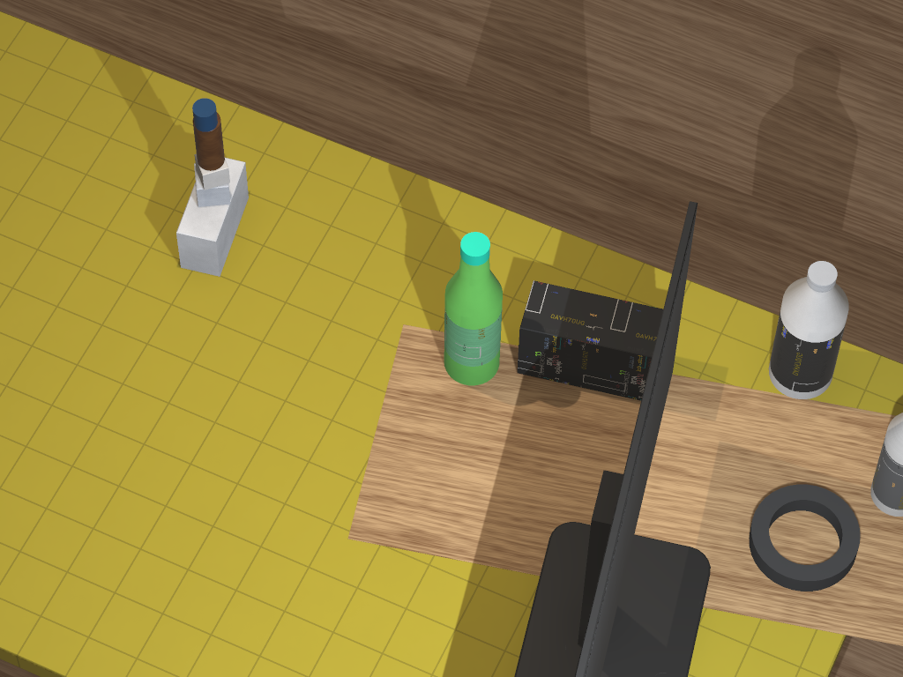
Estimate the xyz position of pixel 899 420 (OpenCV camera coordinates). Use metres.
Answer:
(0.452, 0.082, 2.880)

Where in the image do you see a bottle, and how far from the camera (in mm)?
[809,333], 2945 mm

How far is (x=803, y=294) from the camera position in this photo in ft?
9.611

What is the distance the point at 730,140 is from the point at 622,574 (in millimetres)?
1496

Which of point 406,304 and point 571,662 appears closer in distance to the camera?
point 571,662

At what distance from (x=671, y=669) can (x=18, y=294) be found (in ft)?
2.716

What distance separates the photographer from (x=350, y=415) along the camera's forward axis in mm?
3043

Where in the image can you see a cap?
[205,115]

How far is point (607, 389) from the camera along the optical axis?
3.052m

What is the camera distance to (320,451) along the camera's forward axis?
118.89 inches

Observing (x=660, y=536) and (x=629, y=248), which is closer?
(x=660, y=536)

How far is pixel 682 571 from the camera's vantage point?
2.938 m

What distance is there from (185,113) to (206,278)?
0.225m

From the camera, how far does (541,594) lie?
2.923 m

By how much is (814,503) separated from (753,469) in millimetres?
80

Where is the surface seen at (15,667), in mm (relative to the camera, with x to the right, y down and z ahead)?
(-564, 426, 3689)

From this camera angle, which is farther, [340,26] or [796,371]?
[340,26]

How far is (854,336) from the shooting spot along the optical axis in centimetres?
396.3

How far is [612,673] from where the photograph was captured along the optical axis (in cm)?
287.8
